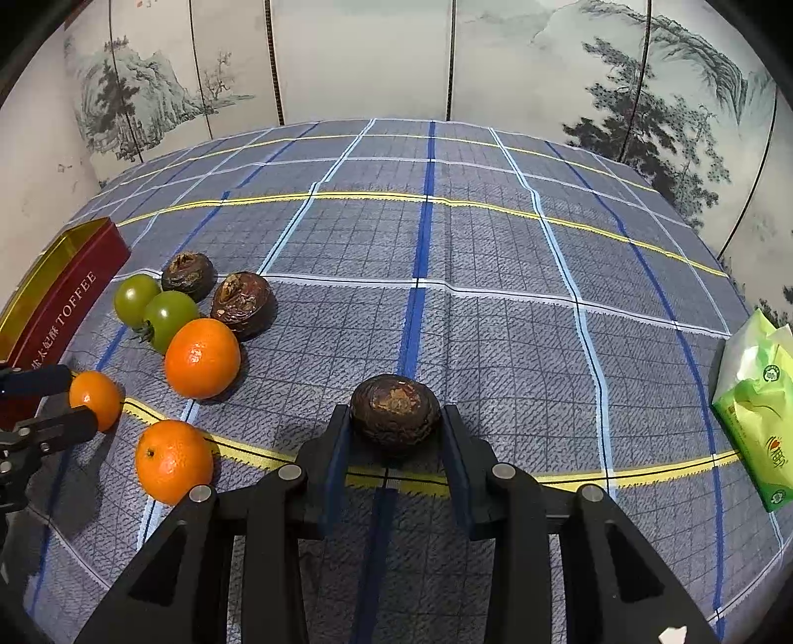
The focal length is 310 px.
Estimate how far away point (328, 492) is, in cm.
7.1
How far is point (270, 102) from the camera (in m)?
0.674
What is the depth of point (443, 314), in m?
0.163
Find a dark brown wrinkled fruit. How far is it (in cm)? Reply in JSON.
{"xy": [392, 410], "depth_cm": 10.6}
